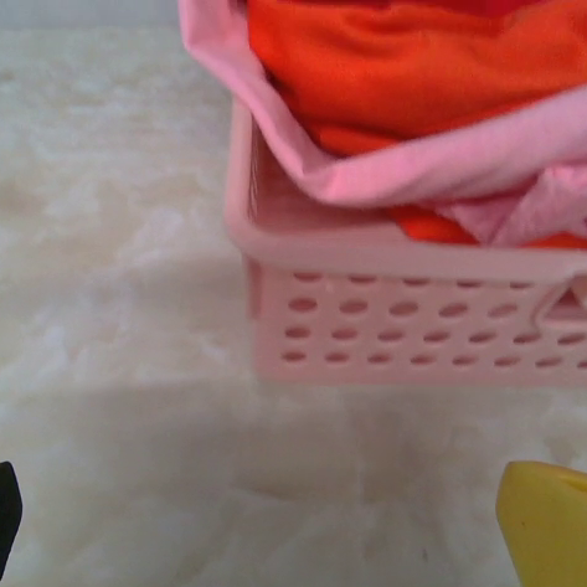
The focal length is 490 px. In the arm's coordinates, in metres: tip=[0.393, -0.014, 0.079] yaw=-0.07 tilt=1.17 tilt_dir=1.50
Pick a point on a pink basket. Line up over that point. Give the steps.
Pink basket: at (358, 303)
Spot straight below the gripper: (258, 574)
Error right in the picture ~ 0.028 m
Error up in the picture ~ 0.057 m
Picture right, in the arm's axes = (cos(yaw), sin(yaw)) = (cos(-0.07), sin(-0.07)) = (0.998, -0.070)
Picture up, in the arm's axes = (-sin(yaw), cos(yaw)) = (0.070, 0.998)
Move = error right * picture right + error up * picture up = 0.028 * (0.998, -0.070) + 0.057 * (0.070, 0.998) = (0.032, 0.055) m
Goal = tip + move = (0.393, -0.014) + (0.032, 0.055) = (0.425, 0.041) m
Length of the move = sqrt(0.032**2 + 0.055**2) = 0.064 m
Lined up to begin with (within 0.02 m)? 0.064 >= 0.02, so no
